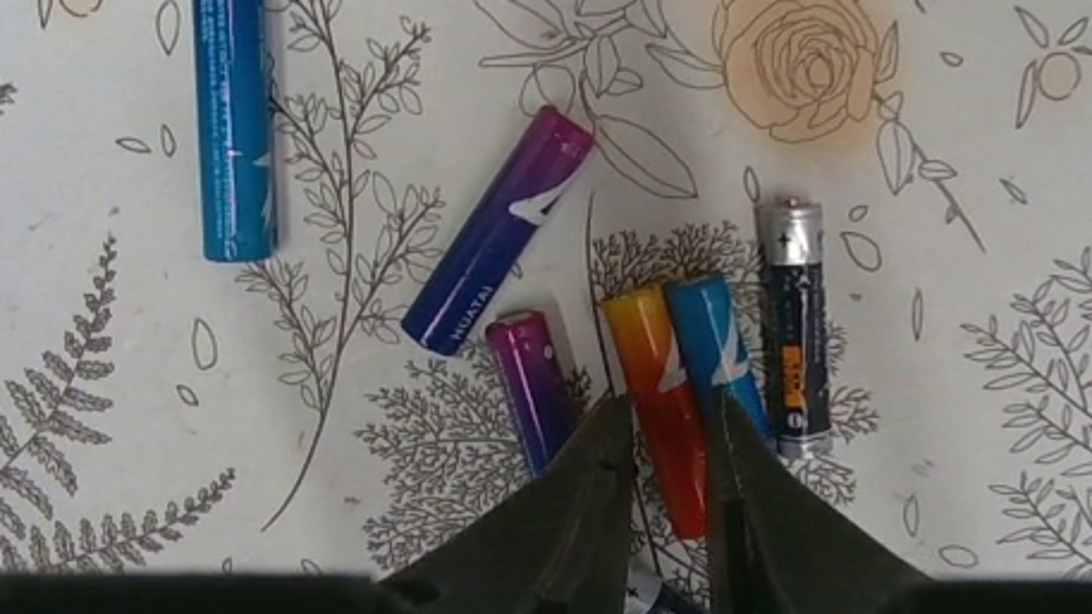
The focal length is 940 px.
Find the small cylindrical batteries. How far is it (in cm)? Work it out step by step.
Position in the image: (502, 228)
Endpoints: (424, 347), (570, 123)
Apparent size = √((570 - 424)² + (347 - 123)²) = 267 px
True size ≈ 4.3 cm
Depth = focal length · true size / apparent size = 940 · 4.3 / 267 = 15.1 cm
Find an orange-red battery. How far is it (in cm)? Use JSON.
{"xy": [655, 352], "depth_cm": 15.2}
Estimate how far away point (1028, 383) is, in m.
0.166
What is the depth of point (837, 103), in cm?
15.6
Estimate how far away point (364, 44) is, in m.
0.149
